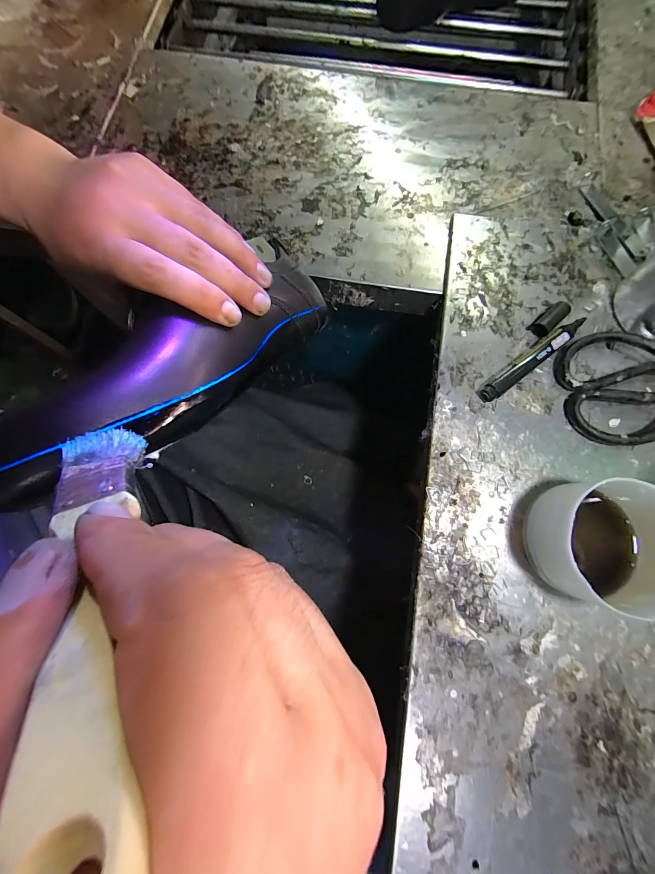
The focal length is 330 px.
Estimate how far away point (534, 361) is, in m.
0.301
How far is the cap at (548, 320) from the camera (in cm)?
31.8
